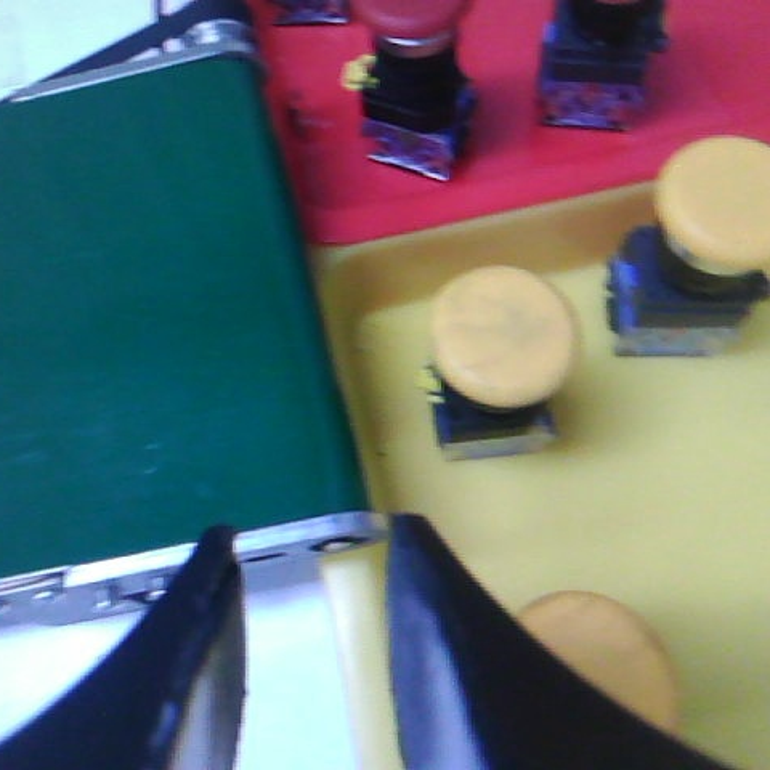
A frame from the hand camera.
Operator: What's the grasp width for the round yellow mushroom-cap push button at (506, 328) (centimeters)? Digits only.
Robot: 3.5
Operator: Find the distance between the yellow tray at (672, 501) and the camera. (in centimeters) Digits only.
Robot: 25.5
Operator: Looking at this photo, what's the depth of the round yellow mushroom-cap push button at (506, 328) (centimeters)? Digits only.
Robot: 20.1
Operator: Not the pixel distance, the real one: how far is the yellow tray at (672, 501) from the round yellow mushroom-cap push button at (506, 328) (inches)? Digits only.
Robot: 4.0
